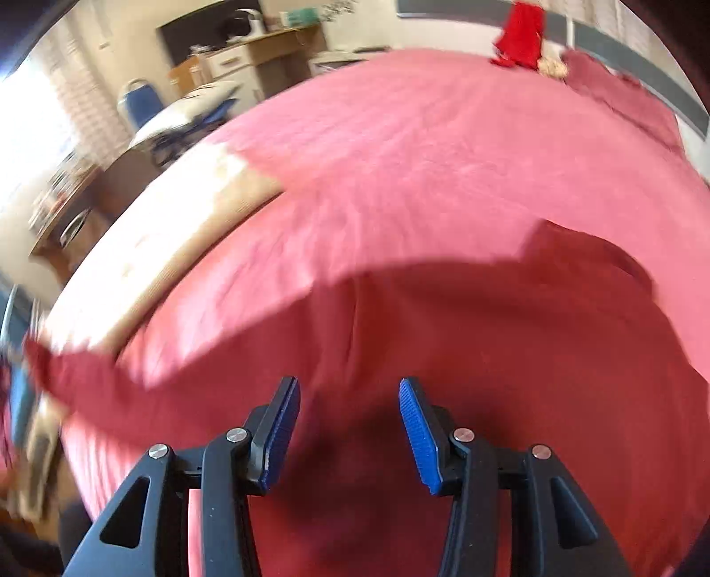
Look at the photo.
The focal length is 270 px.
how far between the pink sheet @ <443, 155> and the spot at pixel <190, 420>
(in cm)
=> 33.4 cm.
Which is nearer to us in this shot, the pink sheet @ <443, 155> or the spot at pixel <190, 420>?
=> The spot at pixel <190, 420>.
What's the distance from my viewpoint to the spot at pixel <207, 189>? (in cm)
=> 23.8 cm.
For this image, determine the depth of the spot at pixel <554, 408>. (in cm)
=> 10.4 cm.
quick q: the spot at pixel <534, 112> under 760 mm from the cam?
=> Yes.
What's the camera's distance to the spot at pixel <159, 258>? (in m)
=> 0.210 m.
